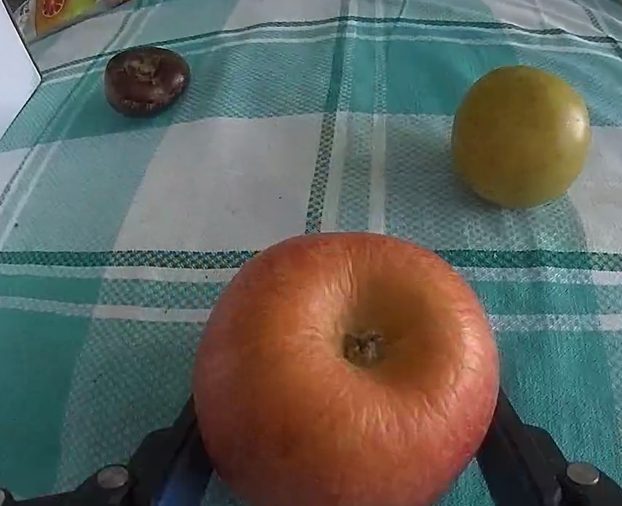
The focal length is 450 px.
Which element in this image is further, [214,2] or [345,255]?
[214,2]

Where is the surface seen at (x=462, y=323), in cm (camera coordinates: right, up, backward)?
(2.7, -1.3, -7.6)

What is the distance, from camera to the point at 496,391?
0.079 metres

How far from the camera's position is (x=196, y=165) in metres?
0.186

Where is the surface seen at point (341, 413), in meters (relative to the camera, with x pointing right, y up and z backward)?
(0.005, -0.025, -0.066)

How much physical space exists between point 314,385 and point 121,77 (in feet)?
0.643

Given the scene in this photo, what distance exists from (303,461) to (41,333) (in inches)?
5.21

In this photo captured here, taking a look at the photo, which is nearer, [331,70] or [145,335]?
[145,335]

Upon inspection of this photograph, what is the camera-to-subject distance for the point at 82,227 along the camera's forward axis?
0.580 feet

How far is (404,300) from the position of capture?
0.078 meters

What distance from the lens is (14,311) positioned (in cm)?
15.7

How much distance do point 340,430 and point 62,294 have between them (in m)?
0.139

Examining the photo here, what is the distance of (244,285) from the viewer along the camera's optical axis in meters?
0.080

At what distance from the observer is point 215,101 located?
0.696ft

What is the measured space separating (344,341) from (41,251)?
15.9cm

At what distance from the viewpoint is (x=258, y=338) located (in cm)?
7.2

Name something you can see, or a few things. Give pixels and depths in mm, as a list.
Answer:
- apple (346,381): 69 mm
